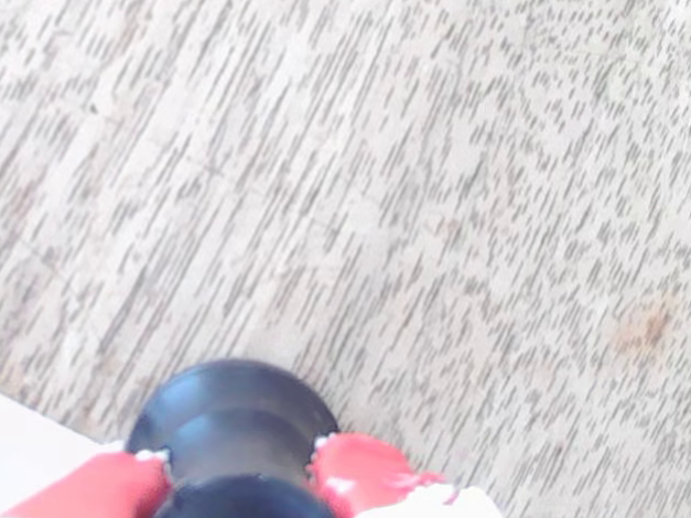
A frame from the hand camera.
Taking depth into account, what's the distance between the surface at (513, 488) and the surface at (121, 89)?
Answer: 56 millimetres.
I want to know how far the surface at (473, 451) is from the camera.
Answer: 136 millimetres.
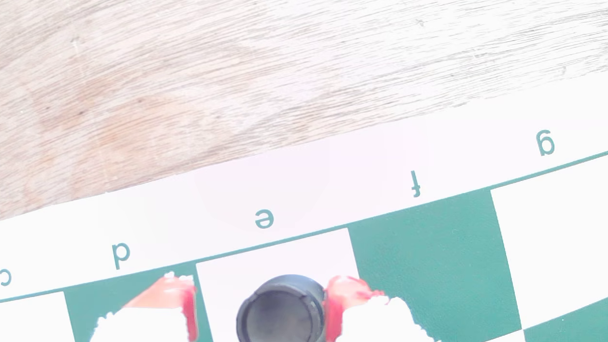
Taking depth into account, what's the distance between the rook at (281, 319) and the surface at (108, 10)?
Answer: 106 millimetres.
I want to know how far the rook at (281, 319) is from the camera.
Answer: 113 millimetres.
